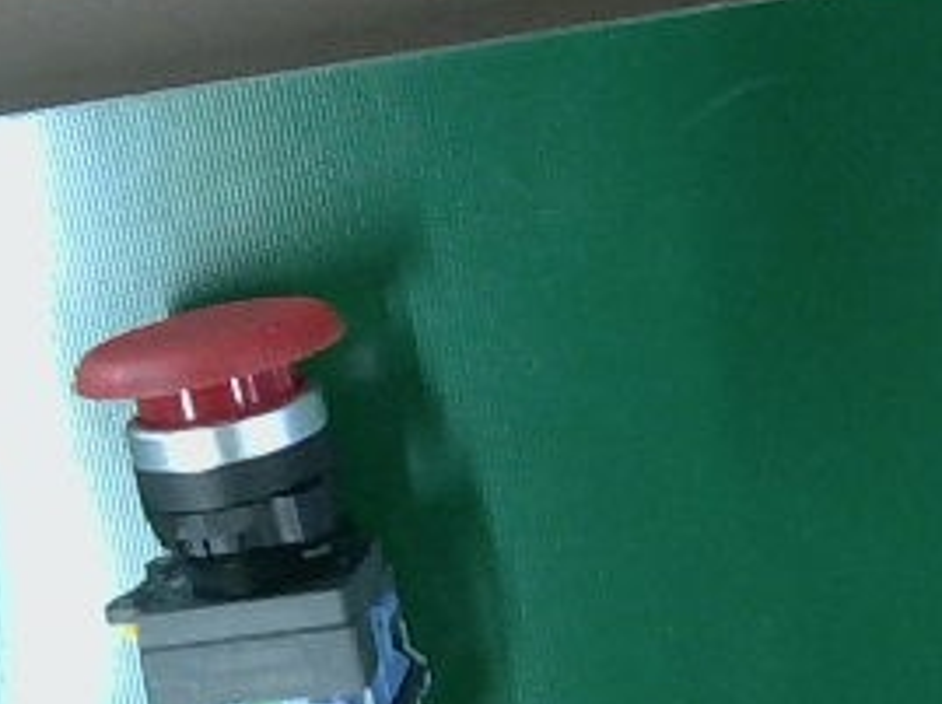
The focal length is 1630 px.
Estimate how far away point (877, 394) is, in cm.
24.0
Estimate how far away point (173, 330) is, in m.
0.234
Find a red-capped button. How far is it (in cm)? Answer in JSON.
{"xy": [215, 366], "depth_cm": 22.8}
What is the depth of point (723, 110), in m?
0.236
